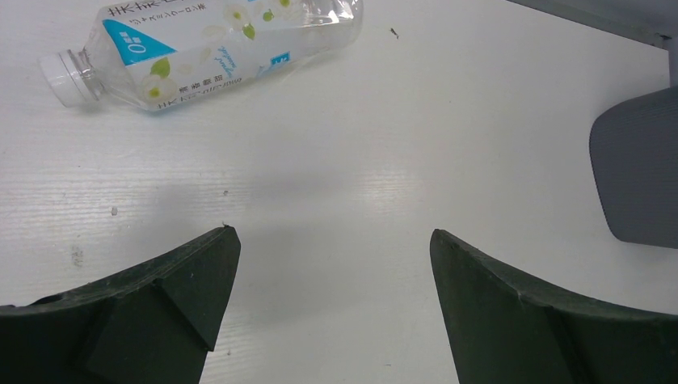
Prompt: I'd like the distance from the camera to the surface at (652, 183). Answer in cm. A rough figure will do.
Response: approx. 43 centimeters

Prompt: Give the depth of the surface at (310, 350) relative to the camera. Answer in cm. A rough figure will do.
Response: approx. 30 centimeters

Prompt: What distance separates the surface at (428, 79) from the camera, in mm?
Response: approx. 366 millimeters

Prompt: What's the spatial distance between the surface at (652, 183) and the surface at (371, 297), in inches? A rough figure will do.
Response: approx. 15 inches

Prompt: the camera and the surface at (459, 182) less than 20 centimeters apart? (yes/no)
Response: no

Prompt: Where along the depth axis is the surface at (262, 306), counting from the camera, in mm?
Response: approx. 284 millimeters

